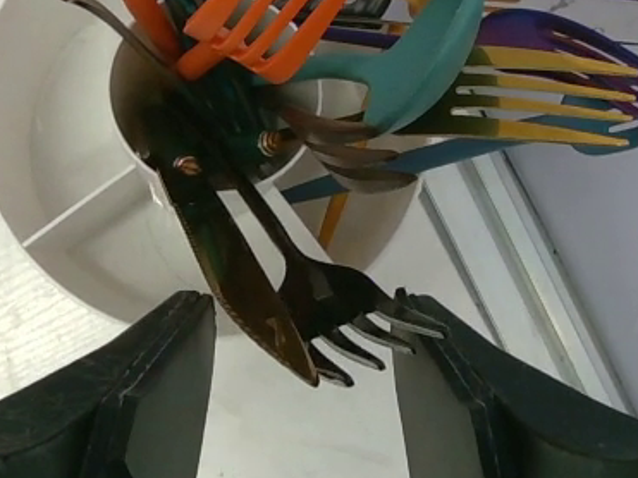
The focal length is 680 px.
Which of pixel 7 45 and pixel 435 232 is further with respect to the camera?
pixel 435 232

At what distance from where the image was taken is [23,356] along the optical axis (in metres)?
0.290

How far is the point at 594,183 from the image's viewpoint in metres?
0.333

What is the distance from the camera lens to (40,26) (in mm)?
229

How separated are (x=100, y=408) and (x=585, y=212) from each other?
0.317m

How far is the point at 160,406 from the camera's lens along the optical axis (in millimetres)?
99

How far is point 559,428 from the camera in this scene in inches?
2.93

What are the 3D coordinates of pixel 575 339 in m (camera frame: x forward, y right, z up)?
(0.361, 0.135, -0.053)

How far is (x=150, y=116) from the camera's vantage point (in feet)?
0.619

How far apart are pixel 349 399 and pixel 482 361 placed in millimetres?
225

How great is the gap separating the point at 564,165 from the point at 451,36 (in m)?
0.237

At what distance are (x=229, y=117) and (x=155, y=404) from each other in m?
0.110

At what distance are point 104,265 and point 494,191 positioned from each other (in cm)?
19.6

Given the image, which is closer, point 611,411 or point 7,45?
point 611,411

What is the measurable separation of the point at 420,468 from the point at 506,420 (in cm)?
4.6

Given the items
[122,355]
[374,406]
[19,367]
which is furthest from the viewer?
[374,406]

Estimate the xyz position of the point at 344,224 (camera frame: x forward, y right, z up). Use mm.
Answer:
(244, 9, 5)

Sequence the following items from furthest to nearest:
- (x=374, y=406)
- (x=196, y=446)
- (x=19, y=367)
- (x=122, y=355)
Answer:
(x=374, y=406), (x=19, y=367), (x=196, y=446), (x=122, y=355)

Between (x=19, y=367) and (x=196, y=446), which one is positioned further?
(x=19, y=367)

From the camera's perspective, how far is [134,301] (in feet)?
0.852

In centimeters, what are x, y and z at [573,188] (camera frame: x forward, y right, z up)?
(35.0, 13.1, 2.6)

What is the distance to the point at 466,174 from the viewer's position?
346mm

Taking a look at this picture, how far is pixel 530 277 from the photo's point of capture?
357 mm
